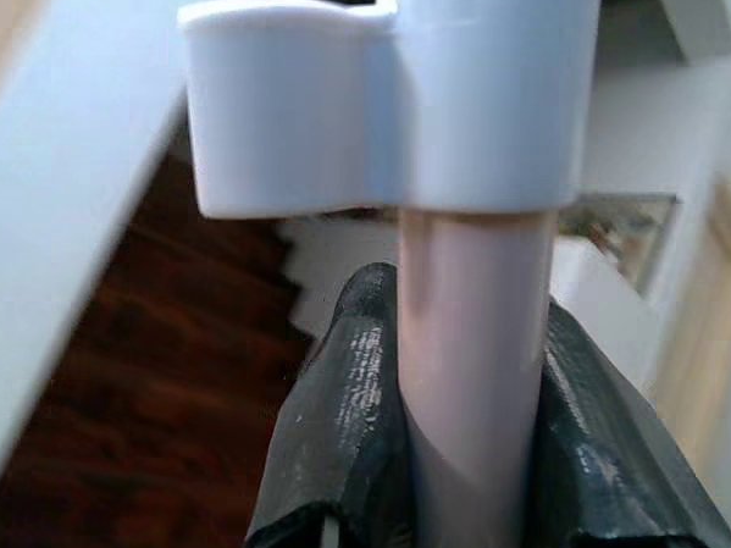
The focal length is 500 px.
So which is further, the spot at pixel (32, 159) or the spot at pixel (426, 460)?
The spot at pixel (32, 159).
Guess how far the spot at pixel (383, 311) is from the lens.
70 mm.
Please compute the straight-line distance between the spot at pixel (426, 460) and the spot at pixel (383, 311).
21 mm.
